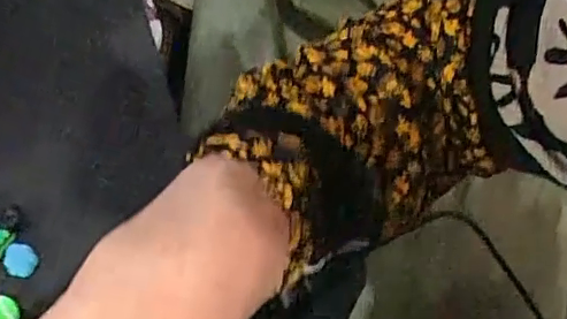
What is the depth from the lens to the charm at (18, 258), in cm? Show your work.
Edges: (2, 260), (39, 260)
Actual span across the line of sight ≈ 2.0 cm
Span in pixels = 39 − 2 = 37 px
Focal length ≈ 650 px
Depth = focal length × actual span / span in pixels = 650 × 2.0 / 37 = 35.1 cm
